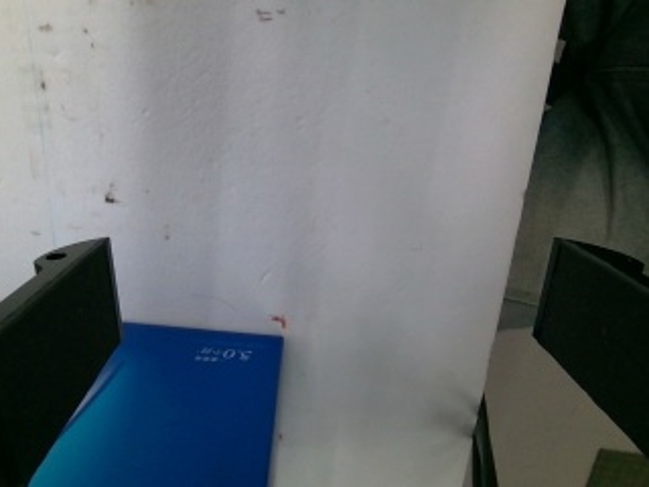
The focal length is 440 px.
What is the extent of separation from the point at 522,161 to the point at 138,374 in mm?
256

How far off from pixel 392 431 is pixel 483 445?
7.2 cm

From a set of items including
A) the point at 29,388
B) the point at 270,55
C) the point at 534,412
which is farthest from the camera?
the point at 534,412

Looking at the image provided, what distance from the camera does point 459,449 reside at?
334mm

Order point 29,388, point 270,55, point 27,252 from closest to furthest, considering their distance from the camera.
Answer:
point 29,388 < point 270,55 < point 27,252

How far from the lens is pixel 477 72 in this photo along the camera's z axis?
0.842 ft

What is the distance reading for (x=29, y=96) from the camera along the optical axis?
0.248m

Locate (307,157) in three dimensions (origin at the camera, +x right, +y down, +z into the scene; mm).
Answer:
(-11, -52, 266)

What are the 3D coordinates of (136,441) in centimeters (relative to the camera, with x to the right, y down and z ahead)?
(-8.6, 9.1, 19.4)

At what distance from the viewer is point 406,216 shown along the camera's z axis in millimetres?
279

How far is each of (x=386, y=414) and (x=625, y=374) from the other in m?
0.261

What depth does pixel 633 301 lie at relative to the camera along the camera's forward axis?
8.0 centimetres

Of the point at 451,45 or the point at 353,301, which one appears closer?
the point at 451,45

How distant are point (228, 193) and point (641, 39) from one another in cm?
33.4

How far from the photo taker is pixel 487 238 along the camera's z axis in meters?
0.286

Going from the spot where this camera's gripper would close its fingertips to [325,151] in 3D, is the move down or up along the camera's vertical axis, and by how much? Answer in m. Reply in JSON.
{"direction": "up", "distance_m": 0.063}

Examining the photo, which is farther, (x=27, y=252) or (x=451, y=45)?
(x=27, y=252)

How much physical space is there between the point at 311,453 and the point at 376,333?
0.361ft

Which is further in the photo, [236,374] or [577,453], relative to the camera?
[577,453]

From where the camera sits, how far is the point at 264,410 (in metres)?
0.225

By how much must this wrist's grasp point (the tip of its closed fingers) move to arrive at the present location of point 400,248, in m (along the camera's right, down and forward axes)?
(0.048, -0.004, 0.171)

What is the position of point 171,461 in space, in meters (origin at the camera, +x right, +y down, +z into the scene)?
(-0.067, 0.095, 0.186)

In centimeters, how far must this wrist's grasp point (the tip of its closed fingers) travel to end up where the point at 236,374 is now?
16.2

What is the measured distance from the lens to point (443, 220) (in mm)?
281

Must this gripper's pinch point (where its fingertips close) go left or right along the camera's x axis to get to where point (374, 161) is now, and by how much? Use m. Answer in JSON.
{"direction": "right", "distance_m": 0.029}

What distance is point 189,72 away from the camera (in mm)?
249

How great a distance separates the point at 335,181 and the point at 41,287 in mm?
213
